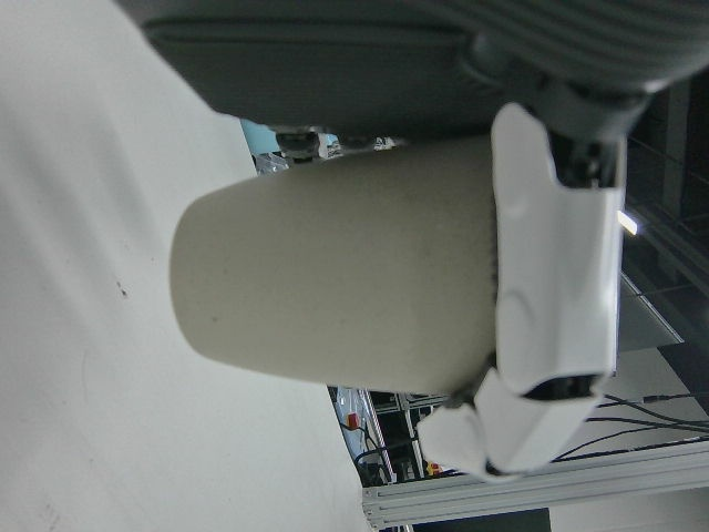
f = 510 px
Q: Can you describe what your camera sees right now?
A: A robotic hand with dark grey and white parts is around a plain off-white, cup-shaped object. A white surface fills the left side of the view. Behind it are a metal frame, black cables and a dark ceiling area with a light.
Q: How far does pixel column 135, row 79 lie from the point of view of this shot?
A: Looks like 34.3 cm.
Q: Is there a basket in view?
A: No, I don't see one.
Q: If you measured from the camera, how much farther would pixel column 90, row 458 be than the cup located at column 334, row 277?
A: Roughly 12.2 cm.
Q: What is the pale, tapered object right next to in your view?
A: The white robotic finger
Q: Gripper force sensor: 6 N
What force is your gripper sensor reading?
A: 6 N
